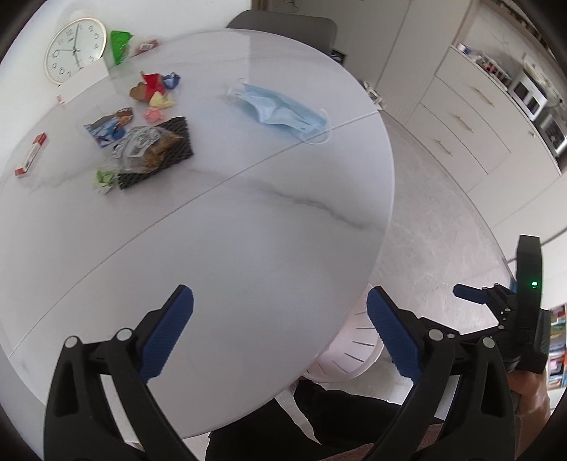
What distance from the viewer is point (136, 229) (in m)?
0.235

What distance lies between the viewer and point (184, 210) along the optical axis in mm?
251

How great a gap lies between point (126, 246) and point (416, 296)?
4.124 ft

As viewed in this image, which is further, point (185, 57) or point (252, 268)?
point (185, 57)

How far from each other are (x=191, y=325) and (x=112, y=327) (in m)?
0.109

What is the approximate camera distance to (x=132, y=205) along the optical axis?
0.247 m

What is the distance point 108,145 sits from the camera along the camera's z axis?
287 millimetres

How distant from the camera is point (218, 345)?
7.75 inches

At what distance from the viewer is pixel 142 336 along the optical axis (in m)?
0.063

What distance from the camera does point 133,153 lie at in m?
0.218

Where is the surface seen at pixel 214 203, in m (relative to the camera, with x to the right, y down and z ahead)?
(-0.078, -0.035, 0.258)

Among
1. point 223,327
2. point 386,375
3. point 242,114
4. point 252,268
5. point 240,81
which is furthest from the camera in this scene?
point 386,375

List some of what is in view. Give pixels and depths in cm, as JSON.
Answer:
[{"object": "blue face mask", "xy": [280, 110], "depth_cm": 32.9}]

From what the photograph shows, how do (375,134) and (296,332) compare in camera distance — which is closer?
(296,332)

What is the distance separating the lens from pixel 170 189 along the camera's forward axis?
261mm

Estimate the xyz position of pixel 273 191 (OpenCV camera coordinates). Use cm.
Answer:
(-0.7, -5.1, 27.1)

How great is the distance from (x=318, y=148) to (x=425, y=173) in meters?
1.510

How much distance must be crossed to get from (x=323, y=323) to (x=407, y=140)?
1806 mm
